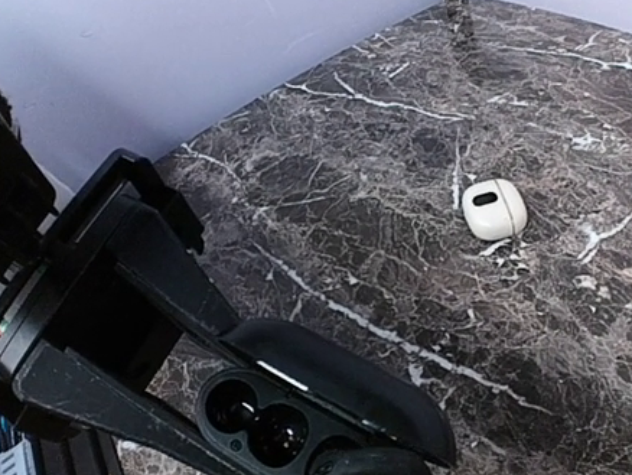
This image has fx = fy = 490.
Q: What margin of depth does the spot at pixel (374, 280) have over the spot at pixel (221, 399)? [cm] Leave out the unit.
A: 23.2
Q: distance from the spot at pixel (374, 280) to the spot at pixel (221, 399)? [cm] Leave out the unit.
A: 24.2
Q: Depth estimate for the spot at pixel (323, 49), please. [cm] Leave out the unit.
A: 72.7
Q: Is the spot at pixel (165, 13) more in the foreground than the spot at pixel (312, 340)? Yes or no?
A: No
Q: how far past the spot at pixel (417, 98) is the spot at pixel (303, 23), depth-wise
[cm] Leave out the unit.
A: 16.9
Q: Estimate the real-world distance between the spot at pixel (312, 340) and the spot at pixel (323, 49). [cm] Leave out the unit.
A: 68.7
